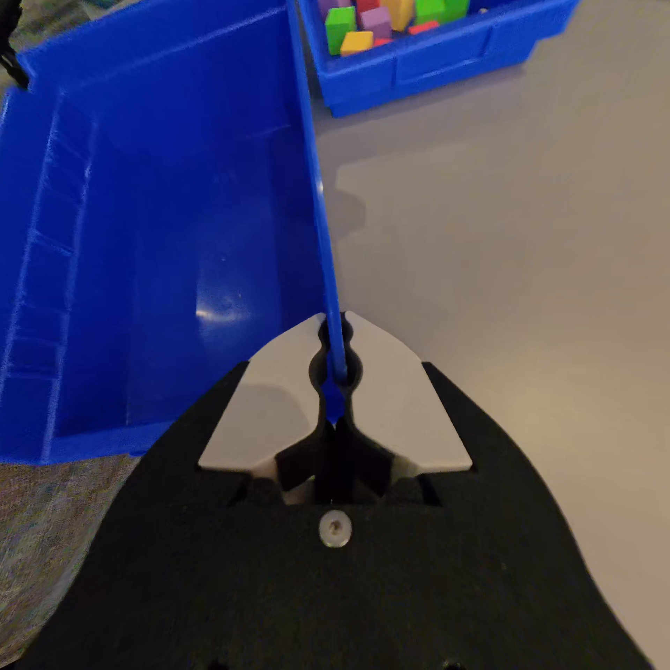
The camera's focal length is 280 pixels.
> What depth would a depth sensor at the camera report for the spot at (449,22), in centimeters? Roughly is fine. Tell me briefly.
Somewhere near 22 centimeters.
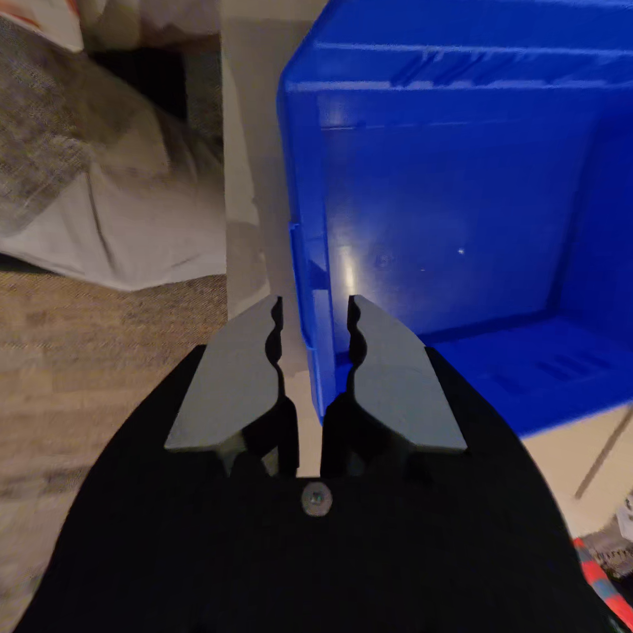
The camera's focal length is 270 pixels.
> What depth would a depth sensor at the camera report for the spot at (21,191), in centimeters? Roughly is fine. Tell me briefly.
Somewhere near 23 centimeters.
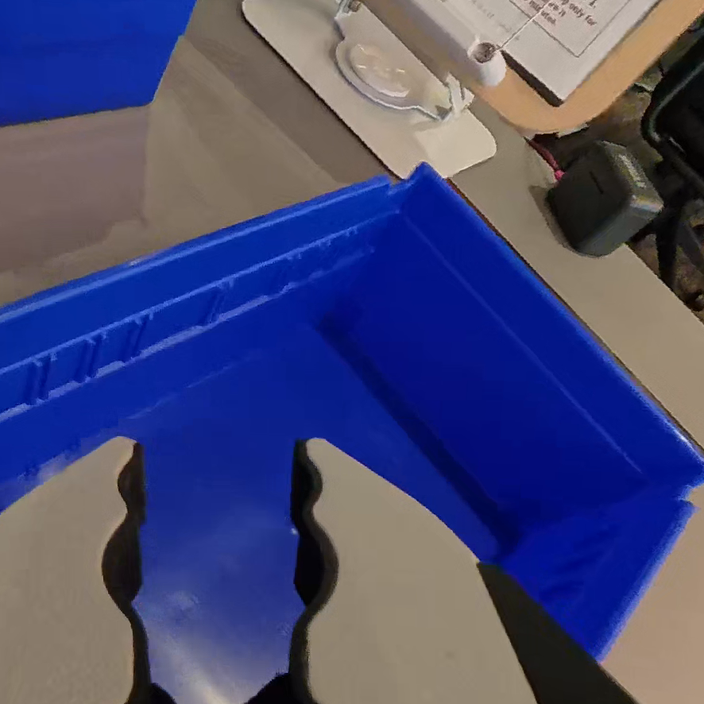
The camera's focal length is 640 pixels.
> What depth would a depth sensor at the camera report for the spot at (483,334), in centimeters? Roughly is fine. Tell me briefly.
Somewhere near 38 centimeters.
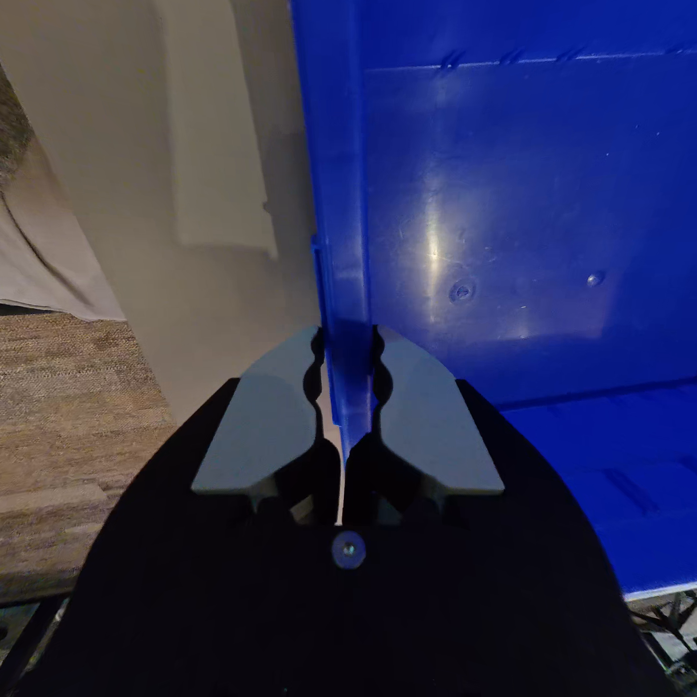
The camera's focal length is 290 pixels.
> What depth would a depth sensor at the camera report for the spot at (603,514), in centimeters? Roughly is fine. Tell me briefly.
Somewhere near 14 centimeters.
